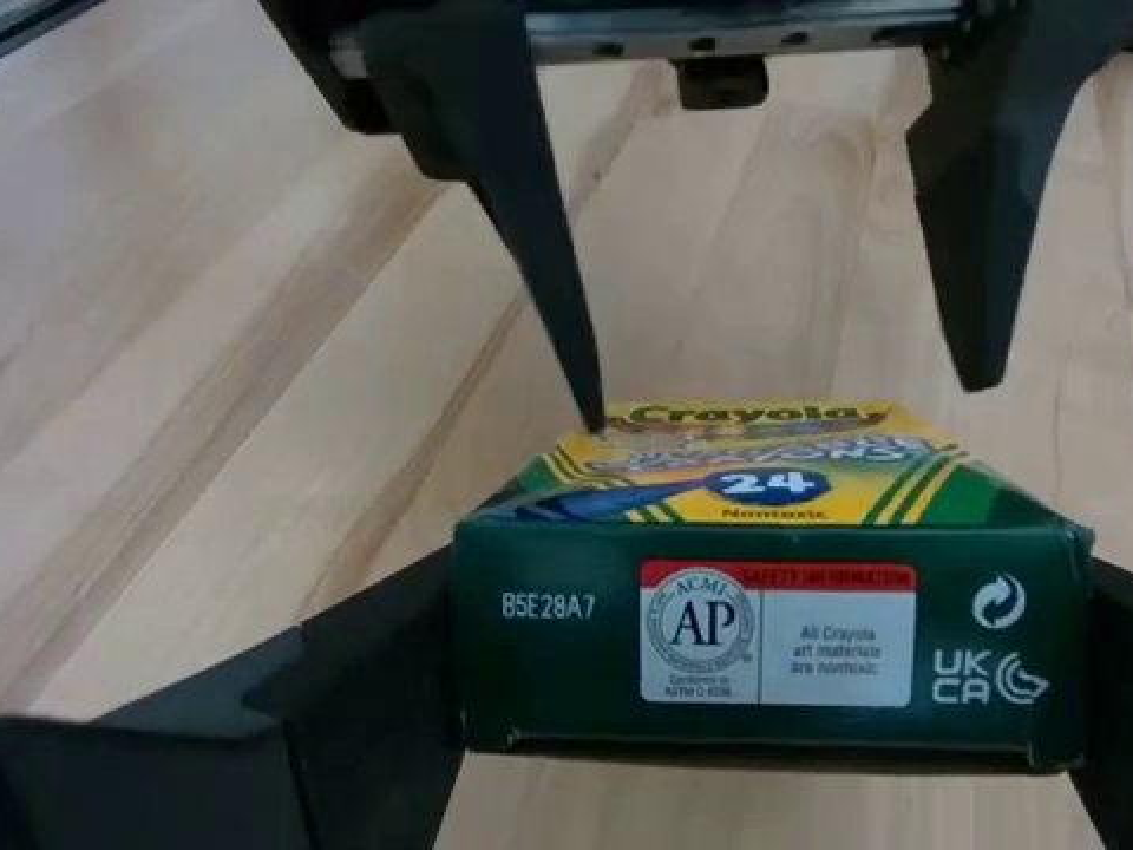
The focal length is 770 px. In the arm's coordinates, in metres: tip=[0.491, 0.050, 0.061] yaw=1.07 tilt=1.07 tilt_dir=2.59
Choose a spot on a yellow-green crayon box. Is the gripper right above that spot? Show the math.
Yellow-green crayon box: at (758, 579)
Spot straight below the gripper: (745, 558)
Offset right in the picture: about -0.005 m
Offset up in the picture: about -0.019 m
Picture right, in the arm's axes = (cos(yaw), sin(yaw)) = (cos(1.07), sin(1.07)) = (0.480, 0.877)
Picture up, in the arm's axes = (-sin(yaw), cos(yaw)) = (-0.877, 0.480)
Move = offset right * picture right + offset up * picture up = -0.005 * (0.480, 0.877) + (-0.019) * (-0.877, 0.480) = (0.014, -0.014) m
New position = tip + move = (0.491, 0.050) + (0.014, -0.014) = (0.505, 0.036) m
Distance to move = sqrt(0.014^2 + (-0.014)^2) = 0.01980 m
Lined up (within 0.02 m)? 0.01980 < 0.02, so yes
